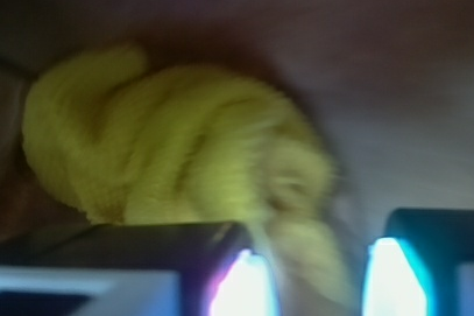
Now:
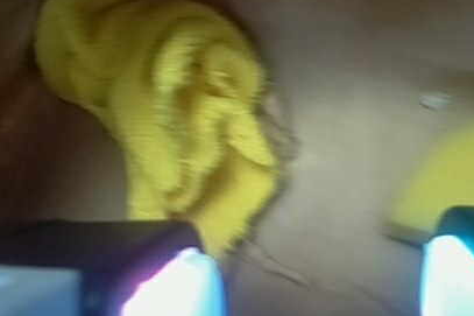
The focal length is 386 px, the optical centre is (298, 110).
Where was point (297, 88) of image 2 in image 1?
[372, 174]
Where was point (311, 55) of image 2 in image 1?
[388, 130]
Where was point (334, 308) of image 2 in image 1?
out of view
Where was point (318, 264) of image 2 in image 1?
out of view
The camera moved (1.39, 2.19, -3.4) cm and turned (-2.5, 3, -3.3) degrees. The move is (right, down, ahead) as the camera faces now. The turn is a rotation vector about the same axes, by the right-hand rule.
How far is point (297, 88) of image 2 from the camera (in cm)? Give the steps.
Same point in image 1: (372, 174)
Lens distortion: small
Corrected for the turn = (372, 174) rotated by (2.5, -3, 3.3) degrees = (348, 160)
Parallax in y = 160 - 88 = 72 px
Pixels from centre = 160 - 110 = 50 px
Depth = (focal length * move down - pixels from centre * move ahead) / parallax = (386 * 2.19 - 50 * (-3.4)) / 72 = (845.34 - (-170)) / 72 = 1015.34 / 72 = 14.1 cm
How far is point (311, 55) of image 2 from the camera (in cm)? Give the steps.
Same point in image 1: (388, 130)
Lens distortion: small
Corrected for the turn = (388, 130) rotated by (2.5, -3, 3.3) degrees = (366, 118)
Parallax in y = 118 - 55 = 63 px
Pixels from centre = 118 - 110 = 8 px
Depth = (focal length * move down - pixels from centre * move ahead) / parallax = (386 * 2.19 - 8 * (-3.4)) / 63 = (845.34 - (-27.2)) / 63 = 872.54 / 63 = 13.8 cm
